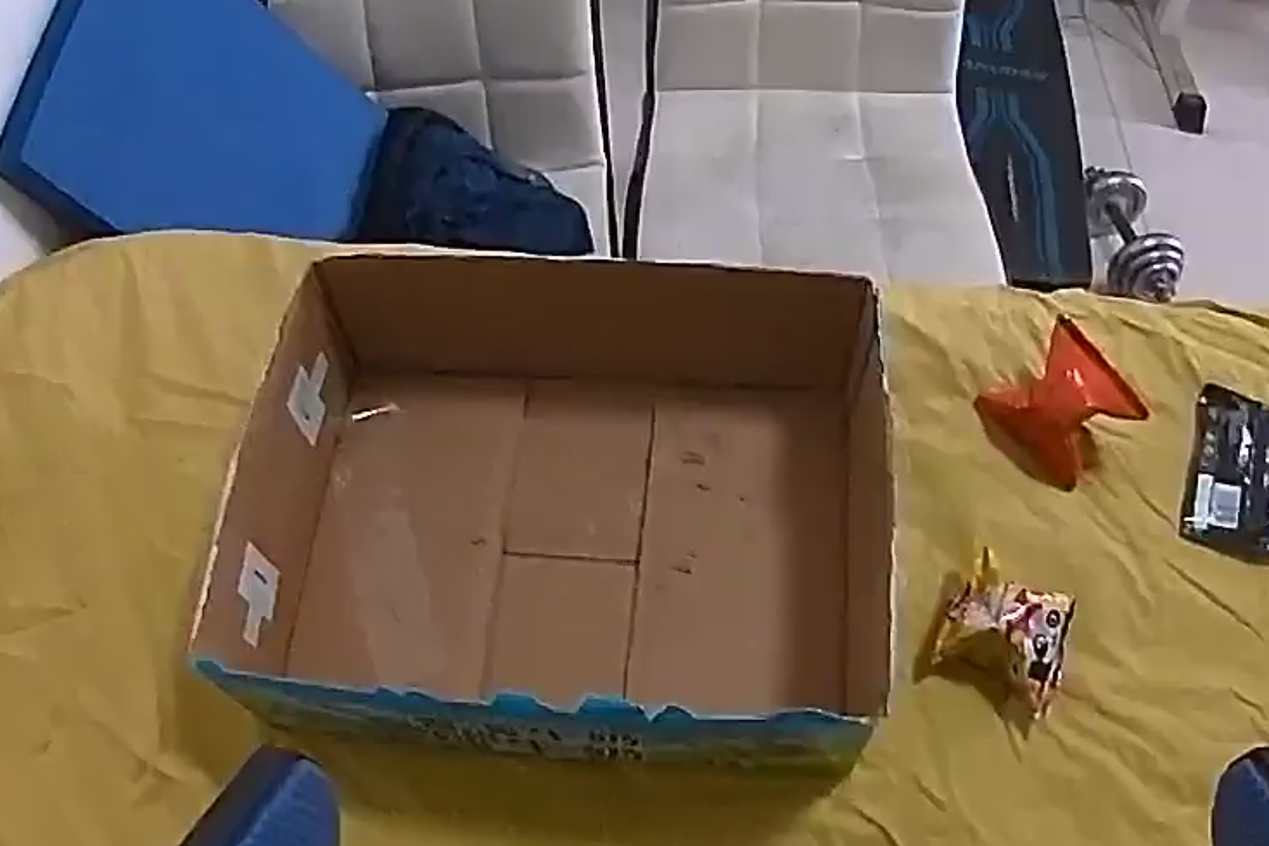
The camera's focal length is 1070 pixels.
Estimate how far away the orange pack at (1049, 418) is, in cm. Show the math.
Real span ≈ 8.4 cm
Endpoints: (1011, 455), (1109, 362)
Apparent span = √((1109 - 1011)² + (455 - 362)²) = 135 px
Depth = focal length · real span / apparent span = 1070 · 8.4 / 135 = 66.6 cm
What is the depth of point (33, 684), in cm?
49.9
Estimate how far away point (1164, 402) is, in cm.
67.9
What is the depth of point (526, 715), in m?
0.44
